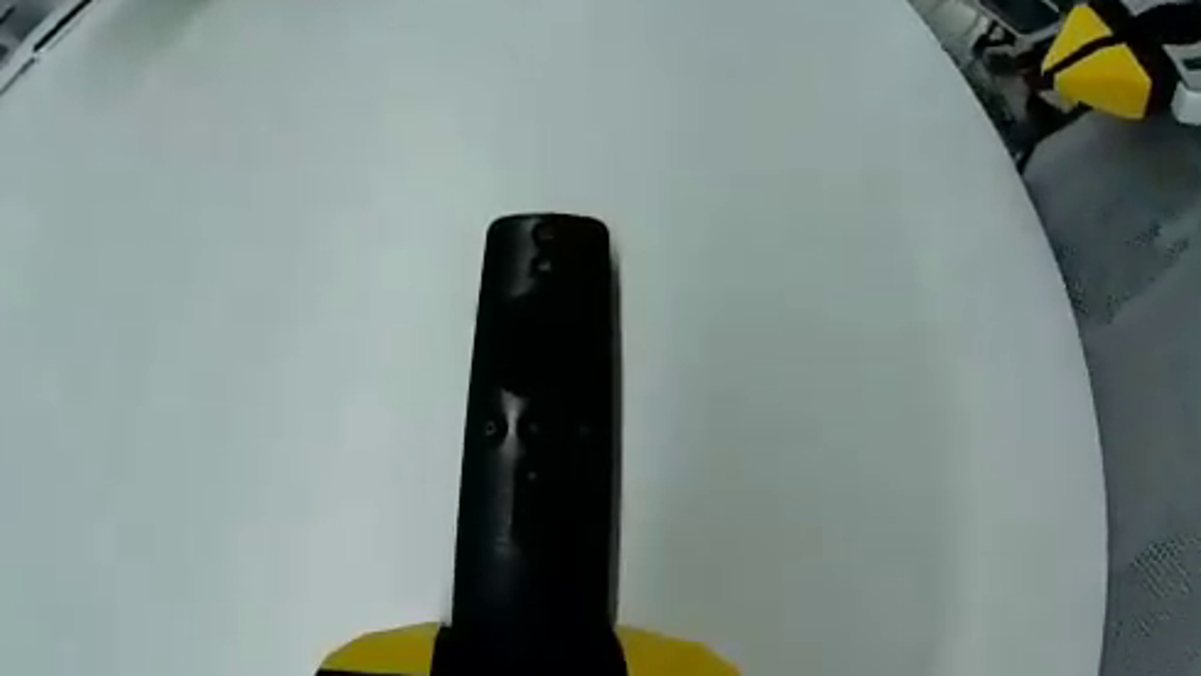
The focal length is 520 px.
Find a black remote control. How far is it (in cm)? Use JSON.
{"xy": [526, 635], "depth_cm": 10.4}
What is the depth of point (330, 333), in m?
0.161
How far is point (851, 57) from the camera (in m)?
0.218
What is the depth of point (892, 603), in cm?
12.3
